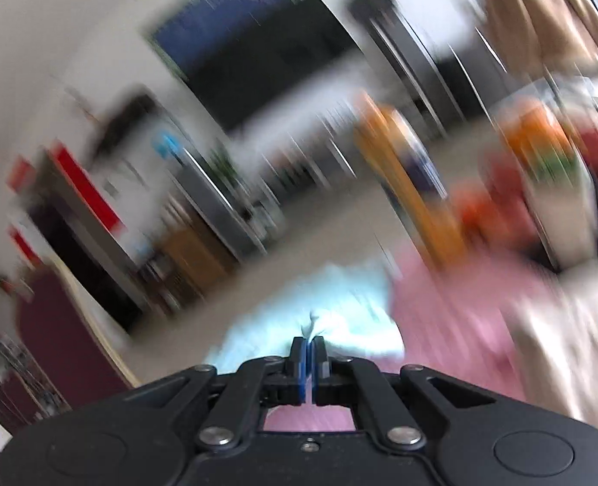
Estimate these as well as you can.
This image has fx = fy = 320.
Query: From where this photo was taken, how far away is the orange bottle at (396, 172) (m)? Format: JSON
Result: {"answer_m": 0.43}
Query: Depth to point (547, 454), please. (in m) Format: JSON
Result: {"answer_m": 0.04}
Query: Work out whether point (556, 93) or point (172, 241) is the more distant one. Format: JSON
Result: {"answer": "point (172, 241)"}
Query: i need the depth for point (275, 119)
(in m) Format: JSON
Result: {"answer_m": 2.29}
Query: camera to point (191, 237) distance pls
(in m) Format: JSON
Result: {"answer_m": 2.31}
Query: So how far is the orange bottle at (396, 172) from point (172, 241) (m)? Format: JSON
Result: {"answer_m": 2.19}
